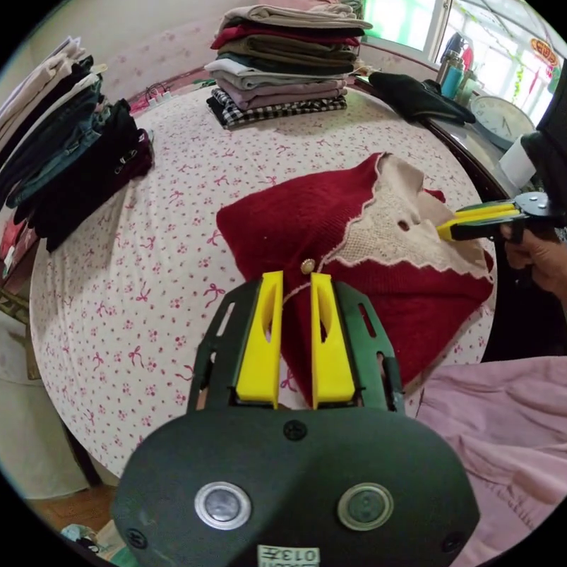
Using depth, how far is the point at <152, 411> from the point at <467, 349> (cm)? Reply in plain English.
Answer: roughly 51.8 cm
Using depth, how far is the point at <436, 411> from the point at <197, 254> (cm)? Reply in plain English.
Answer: roughly 44.9 cm
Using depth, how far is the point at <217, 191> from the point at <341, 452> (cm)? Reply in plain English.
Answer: roughly 43.1 cm
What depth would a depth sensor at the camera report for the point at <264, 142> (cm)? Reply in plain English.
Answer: Estimated at 42.7 cm.
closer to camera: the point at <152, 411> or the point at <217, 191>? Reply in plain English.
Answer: The point at <152, 411> is nearer the lens.
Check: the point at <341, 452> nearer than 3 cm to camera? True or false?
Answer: false
